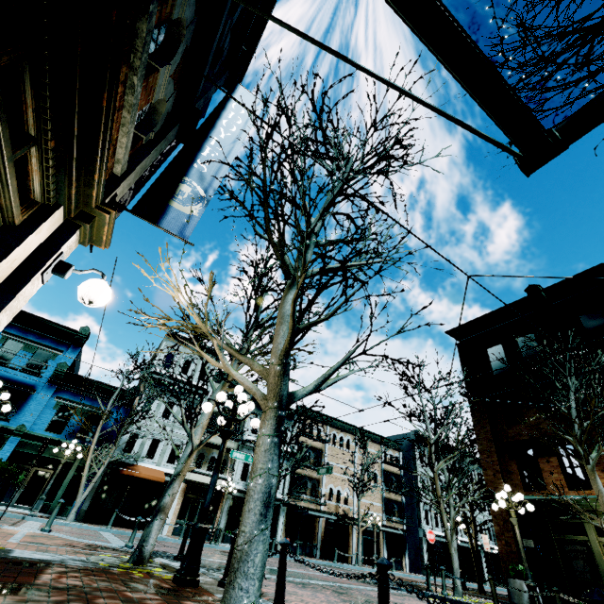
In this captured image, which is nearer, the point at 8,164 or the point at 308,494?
the point at 8,164

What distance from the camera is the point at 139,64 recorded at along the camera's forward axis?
9.45 feet

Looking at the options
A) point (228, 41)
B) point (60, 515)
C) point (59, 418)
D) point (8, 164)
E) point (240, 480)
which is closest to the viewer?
point (8, 164)

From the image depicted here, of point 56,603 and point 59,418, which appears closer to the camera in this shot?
point 56,603

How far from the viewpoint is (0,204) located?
249cm

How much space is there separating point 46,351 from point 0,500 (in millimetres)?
21287

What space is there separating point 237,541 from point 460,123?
4176mm

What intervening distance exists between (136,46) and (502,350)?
2150 cm

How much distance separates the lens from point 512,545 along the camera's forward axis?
13.8 meters

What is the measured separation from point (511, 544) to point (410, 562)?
2385cm

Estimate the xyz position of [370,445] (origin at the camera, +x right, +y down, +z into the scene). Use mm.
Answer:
(7802, 16412, 34438)

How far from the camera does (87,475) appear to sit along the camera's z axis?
17484mm

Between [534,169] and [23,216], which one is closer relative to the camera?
[534,169]

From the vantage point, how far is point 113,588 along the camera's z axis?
4.39m

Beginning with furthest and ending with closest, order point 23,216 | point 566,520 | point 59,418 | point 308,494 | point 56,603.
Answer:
1. point 308,494
2. point 59,418
3. point 566,520
4. point 56,603
5. point 23,216

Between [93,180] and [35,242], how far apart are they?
0.80m

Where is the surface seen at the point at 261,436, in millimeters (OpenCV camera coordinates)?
(-481, 1613, 3621)

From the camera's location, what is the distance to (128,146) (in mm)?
3662

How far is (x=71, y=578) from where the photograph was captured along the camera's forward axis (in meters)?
4.54

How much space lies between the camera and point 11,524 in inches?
467

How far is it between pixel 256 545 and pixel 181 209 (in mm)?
4191

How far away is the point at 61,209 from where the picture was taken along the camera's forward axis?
3062mm

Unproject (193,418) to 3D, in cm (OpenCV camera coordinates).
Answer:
(-269, 290, 752)
